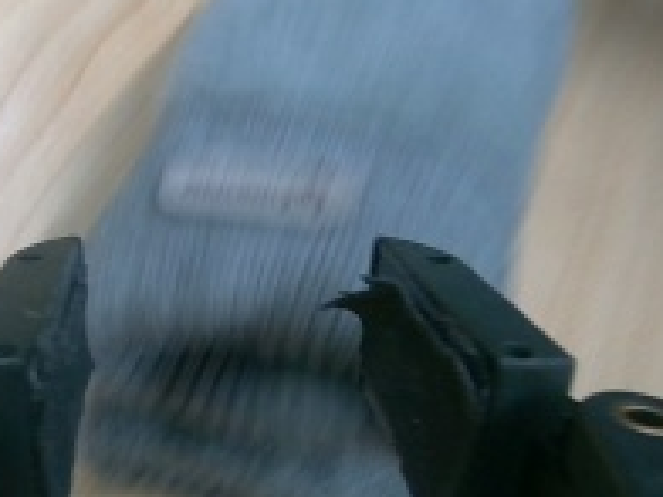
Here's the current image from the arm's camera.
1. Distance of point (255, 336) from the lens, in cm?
~15.6 cm.
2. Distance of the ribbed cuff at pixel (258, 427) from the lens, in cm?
~16.0 cm.
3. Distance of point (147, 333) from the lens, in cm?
~15.5 cm.
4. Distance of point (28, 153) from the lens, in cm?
~19.5 cm.
